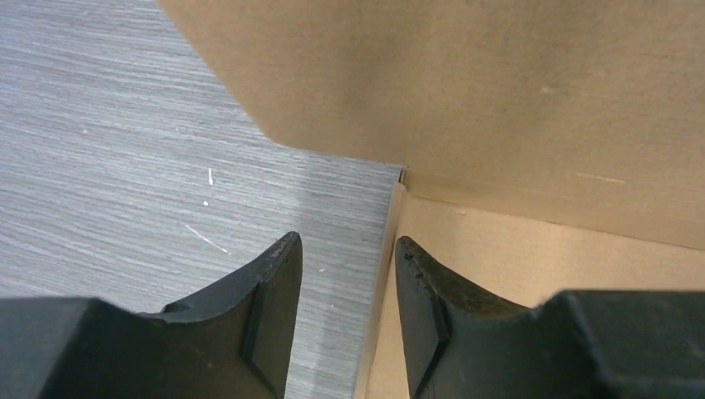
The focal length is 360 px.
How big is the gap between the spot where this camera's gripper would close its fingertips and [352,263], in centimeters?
7.0

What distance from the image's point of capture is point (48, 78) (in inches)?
10.02

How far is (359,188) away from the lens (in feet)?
0.72

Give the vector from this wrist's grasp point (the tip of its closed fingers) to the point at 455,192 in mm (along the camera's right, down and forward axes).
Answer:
(59, -23, 49)

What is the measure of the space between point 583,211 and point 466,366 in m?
0.15

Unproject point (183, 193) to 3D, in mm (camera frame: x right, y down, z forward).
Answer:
(-111, -6, 235)

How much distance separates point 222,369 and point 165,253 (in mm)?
200

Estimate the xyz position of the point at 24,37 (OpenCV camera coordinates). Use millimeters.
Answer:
(-238, -119, 259)

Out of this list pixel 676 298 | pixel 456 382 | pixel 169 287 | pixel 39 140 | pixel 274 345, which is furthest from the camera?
pixel 39 140

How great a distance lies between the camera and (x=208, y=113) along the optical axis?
0.23m

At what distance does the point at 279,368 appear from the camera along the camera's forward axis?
0.11 metres

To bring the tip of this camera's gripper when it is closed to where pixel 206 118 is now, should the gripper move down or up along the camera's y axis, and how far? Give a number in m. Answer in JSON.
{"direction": "up", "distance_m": 0.073}

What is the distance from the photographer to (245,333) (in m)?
0.07

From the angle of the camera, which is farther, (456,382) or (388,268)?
(388,268)

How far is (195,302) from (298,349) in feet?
0.51

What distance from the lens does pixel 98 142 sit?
0.25 meters

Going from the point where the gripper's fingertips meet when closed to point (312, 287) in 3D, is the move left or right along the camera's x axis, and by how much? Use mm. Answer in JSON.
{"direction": "left", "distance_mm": 22}

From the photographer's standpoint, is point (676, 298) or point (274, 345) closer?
point (676, 298)

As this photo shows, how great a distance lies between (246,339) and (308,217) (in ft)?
0.49

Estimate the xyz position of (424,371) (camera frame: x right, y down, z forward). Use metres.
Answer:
(0.018, 0.042, 0.088)

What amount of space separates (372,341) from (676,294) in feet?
0.64

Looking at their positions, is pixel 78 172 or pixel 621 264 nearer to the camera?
pixel 621 264

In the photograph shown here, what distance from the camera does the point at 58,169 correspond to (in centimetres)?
24.9

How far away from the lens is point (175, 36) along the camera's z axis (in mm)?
242

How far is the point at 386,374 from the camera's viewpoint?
210 millimetres

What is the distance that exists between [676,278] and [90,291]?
1.161 feet

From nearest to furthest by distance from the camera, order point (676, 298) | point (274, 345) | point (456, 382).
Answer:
point (676, 298)
point (456, 382)
point (274, 345)
